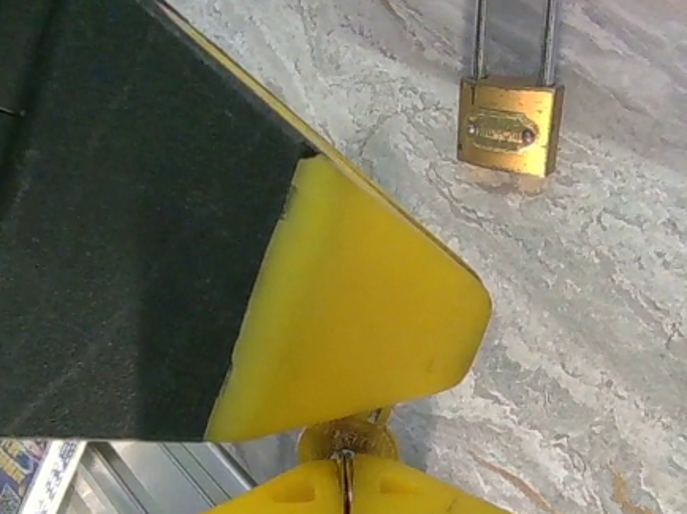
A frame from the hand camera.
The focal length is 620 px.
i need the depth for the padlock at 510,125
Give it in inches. 7.1 in
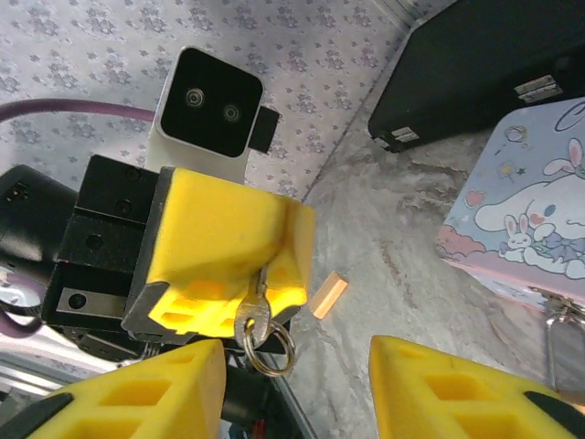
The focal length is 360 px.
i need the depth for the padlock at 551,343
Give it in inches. 9.4 in
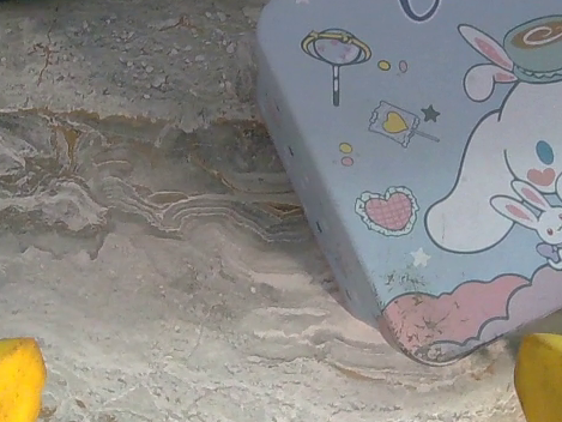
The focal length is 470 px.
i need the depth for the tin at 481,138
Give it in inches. 6.1 in
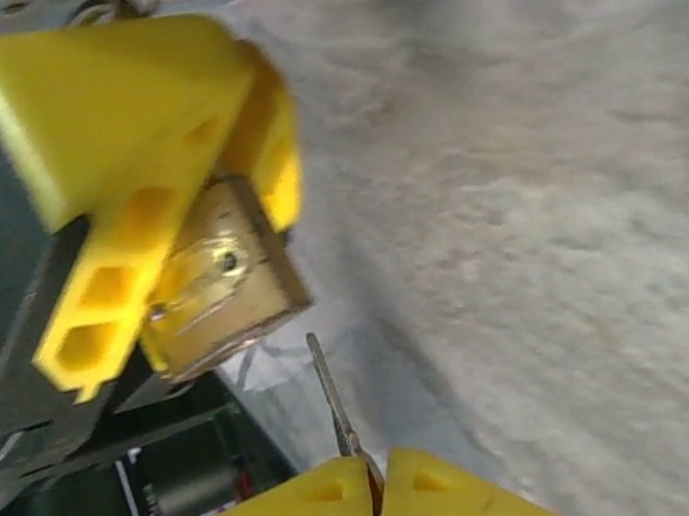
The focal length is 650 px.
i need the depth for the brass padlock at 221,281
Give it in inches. 3.8 in
